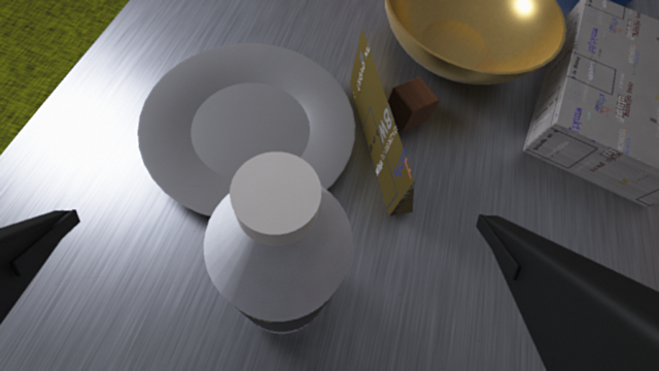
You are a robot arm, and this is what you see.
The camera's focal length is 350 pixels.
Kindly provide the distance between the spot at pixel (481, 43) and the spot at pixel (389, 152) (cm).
23
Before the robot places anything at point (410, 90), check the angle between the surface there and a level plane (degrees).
0
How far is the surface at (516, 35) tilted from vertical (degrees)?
49
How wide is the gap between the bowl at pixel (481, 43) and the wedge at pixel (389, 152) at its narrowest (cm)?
4
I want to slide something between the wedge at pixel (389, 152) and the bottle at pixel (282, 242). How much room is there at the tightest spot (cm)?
7
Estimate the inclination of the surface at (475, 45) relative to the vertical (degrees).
90
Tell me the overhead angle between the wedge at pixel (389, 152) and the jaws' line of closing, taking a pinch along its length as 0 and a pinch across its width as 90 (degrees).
78
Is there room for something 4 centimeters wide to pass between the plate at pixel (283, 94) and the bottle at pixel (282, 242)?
No
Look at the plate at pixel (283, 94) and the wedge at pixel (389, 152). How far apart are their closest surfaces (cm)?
1
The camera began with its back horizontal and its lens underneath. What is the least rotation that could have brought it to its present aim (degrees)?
26
